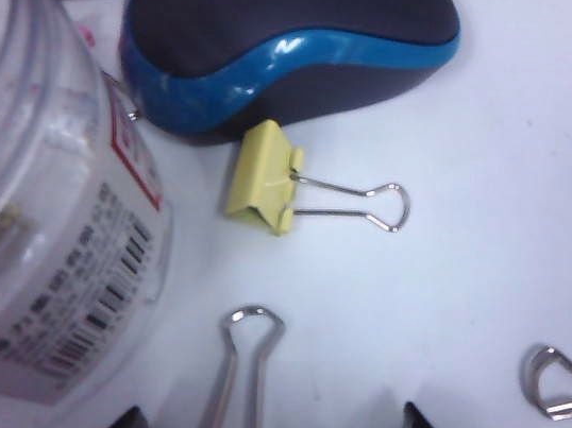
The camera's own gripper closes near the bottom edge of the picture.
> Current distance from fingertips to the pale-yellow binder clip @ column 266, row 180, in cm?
Approx. 5.6 centimetres
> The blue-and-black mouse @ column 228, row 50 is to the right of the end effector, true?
No
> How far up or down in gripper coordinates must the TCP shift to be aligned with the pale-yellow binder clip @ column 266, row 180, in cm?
2.6 centimetres up
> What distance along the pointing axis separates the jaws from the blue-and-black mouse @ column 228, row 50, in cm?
Approx. 6.0 centimetres
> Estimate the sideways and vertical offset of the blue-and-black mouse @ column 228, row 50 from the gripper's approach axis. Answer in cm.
1.5 centimetres left / 5.6 centimetres up
